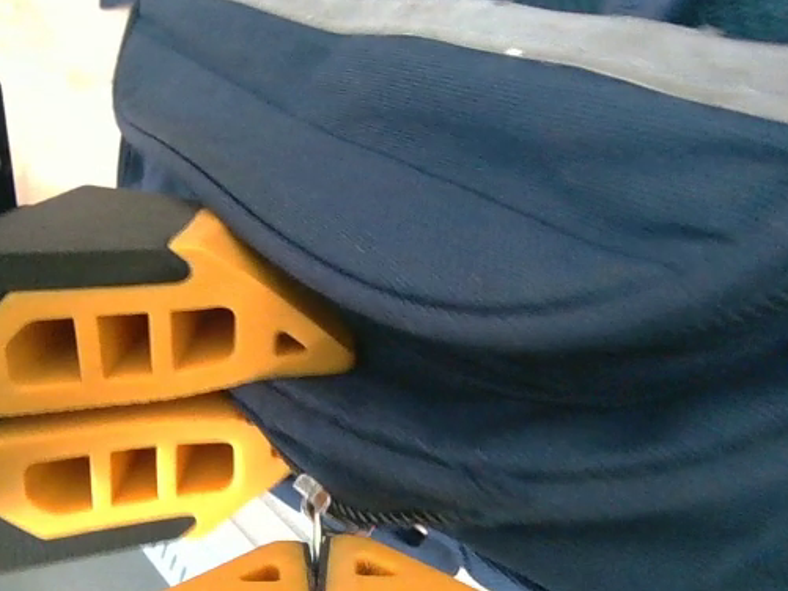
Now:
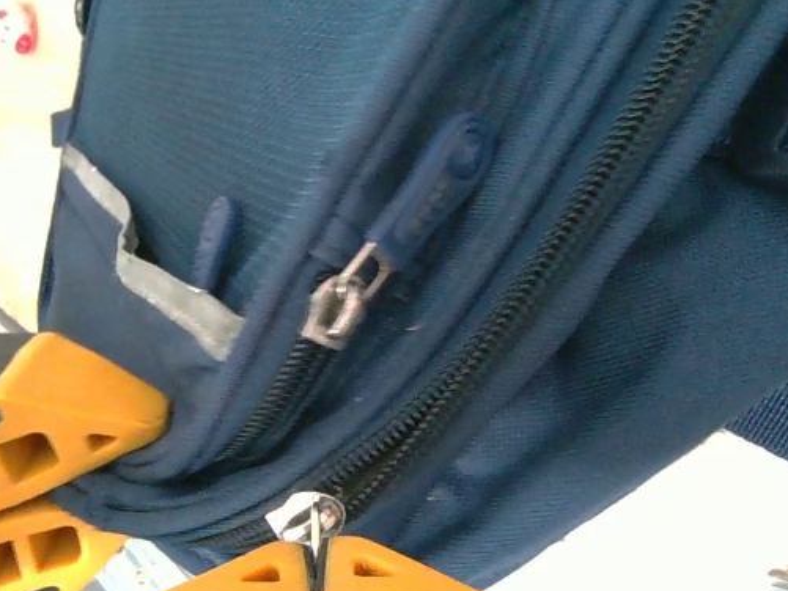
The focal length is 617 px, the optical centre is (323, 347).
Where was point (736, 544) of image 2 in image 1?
out of view
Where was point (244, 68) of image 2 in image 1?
out of view
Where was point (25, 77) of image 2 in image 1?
out of view
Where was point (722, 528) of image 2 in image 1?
out of view
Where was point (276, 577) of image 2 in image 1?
on the gripper
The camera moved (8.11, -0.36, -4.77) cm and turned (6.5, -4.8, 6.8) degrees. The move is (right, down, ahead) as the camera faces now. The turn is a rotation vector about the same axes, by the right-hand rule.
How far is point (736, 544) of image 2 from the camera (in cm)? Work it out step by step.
In image 1: out of view, so can't triangulate
Estimated depth ≈ 18.0 cm
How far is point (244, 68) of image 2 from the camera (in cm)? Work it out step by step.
In image 1: out of view, so can't triangulate
Estimated depth ≈ 17.0 cm
